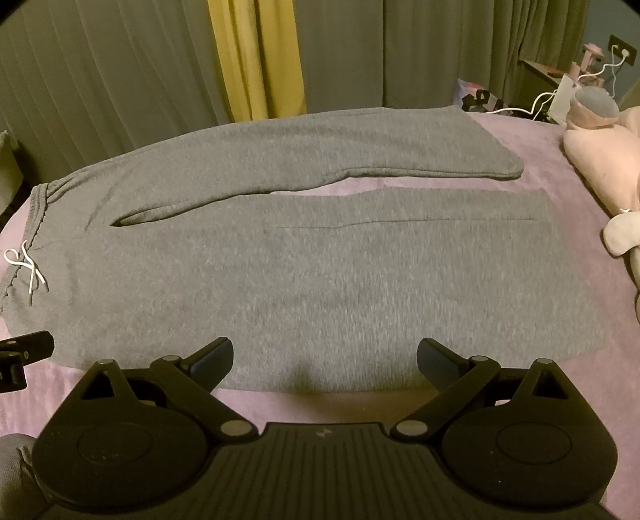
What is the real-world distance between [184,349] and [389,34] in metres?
1.164

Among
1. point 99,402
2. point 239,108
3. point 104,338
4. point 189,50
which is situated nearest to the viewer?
point 99,402

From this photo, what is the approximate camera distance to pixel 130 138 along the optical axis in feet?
3.416

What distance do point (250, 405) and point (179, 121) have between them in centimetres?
127.9

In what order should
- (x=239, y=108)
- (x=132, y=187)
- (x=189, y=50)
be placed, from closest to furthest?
(x=132, y=187) → (x=189, y=50) → (x=239, y=108)

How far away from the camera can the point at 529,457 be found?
0.041m

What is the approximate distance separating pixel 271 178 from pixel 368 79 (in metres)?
0.971

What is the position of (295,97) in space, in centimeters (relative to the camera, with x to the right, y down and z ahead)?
(-12.7, -71.7, 103.8)

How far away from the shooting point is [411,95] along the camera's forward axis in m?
1.036

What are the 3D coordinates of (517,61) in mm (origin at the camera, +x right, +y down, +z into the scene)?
(817, -923, 830)

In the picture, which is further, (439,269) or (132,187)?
(132,187)

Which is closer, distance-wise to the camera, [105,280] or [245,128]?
[105,280]

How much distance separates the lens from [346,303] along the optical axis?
0.229 metres

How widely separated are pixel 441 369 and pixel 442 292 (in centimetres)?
13.6

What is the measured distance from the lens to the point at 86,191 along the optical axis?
1.101 ft

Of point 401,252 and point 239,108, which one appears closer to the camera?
point 401,252

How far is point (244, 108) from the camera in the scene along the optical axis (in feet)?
3.346

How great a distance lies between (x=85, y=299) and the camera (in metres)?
0.238

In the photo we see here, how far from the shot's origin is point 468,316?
219mm

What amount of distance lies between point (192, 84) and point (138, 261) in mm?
1034

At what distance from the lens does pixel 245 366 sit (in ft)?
0.668

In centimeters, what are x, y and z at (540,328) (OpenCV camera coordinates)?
(18.5, 4.5, 20.9)

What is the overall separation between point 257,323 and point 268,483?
0.185 metres
